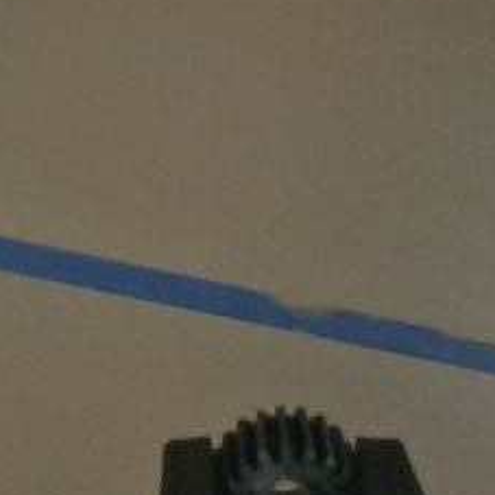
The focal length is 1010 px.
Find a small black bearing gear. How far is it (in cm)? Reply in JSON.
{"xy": [284, 467], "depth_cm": 14.3}
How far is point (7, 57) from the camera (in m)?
0.279
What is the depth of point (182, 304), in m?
0.295
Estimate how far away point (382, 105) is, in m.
0.286
